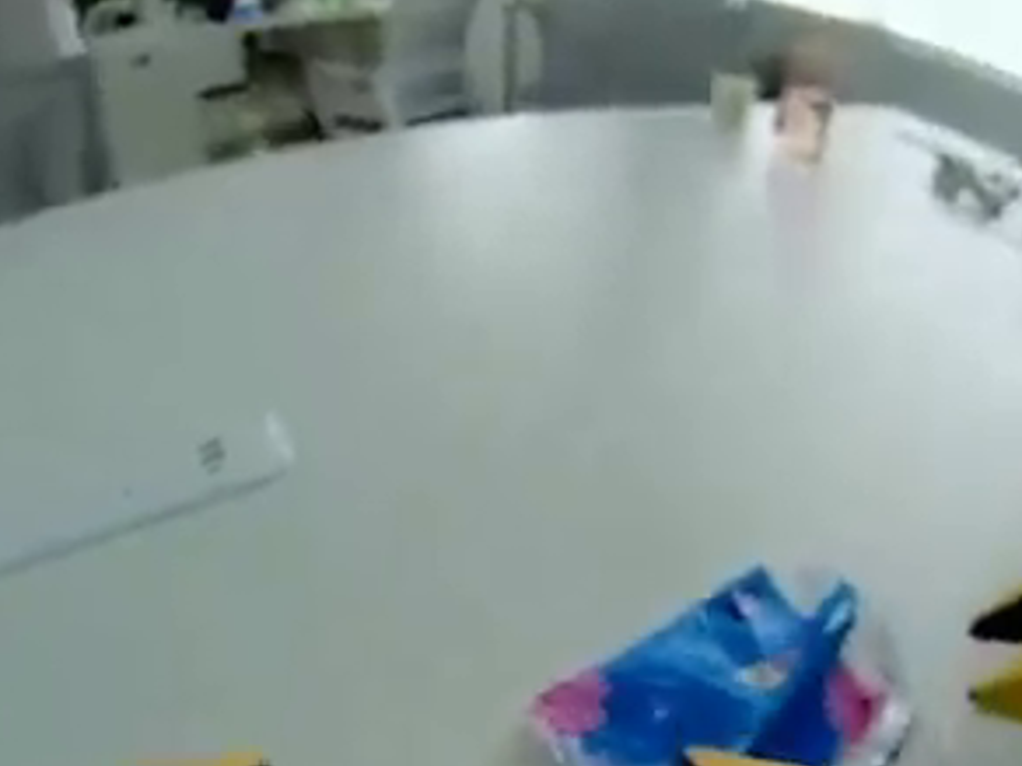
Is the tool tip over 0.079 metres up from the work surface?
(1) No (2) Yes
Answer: (2) Yes
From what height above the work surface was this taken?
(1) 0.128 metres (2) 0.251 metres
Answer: (2) 0.251 metres
